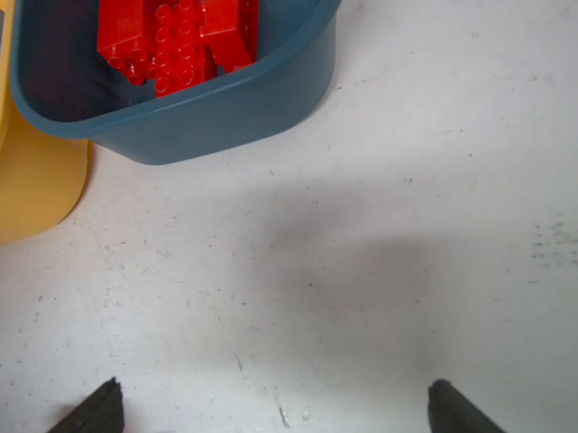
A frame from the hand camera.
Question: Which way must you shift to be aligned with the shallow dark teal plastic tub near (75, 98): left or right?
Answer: left

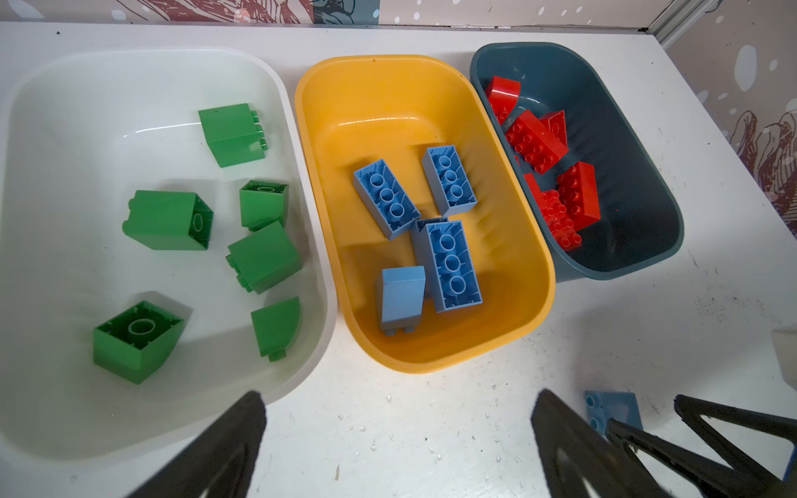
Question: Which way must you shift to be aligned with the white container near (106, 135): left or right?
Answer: left

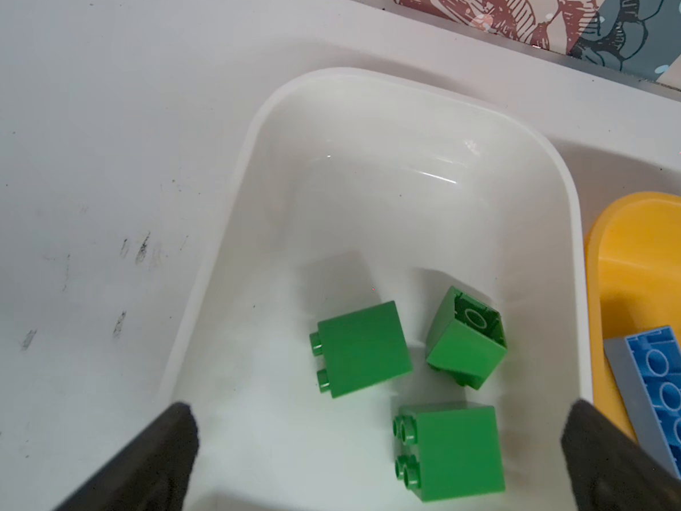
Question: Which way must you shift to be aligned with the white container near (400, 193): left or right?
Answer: right

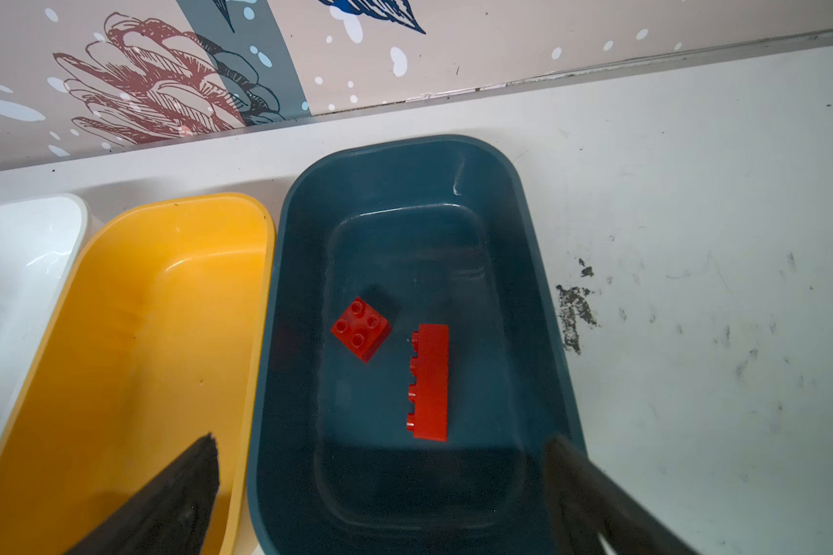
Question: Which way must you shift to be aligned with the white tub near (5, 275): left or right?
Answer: left

